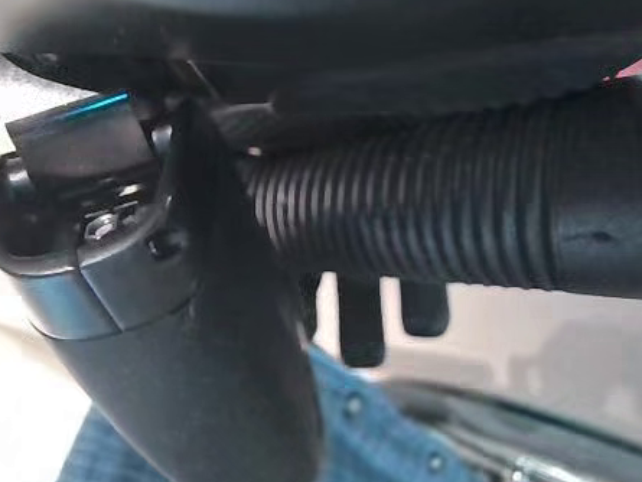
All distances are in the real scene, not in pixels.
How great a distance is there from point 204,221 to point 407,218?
0.032 meters

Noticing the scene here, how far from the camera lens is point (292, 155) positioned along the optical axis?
0.085 m

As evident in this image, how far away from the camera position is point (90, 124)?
53 millimetres

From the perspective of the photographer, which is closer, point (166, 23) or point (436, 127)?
point (166, 23)

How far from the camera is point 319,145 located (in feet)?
0.270

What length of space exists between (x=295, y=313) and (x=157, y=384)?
0.082 feet

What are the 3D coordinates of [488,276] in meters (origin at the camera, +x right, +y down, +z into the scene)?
(0.025, 0.006, 0.068)

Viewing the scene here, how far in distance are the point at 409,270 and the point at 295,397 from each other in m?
0.030

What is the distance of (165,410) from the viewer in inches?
2.52

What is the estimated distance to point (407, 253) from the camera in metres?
0.072

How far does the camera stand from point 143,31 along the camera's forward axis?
4.7 centimetres

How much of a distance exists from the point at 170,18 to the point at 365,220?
41mm

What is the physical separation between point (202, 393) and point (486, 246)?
0.048 m

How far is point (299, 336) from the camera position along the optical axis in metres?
0.075

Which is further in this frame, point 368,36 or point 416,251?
point 416,251

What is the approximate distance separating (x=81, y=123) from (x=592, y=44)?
60 millimetres

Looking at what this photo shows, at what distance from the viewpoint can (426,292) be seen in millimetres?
141

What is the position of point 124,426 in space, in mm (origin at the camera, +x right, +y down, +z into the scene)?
(-32, 30, 65)

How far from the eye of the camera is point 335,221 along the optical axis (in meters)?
0.077

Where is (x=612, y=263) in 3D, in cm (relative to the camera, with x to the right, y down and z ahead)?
(3.7, 0.3, 5.9)

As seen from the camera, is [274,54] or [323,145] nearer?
[274,54]
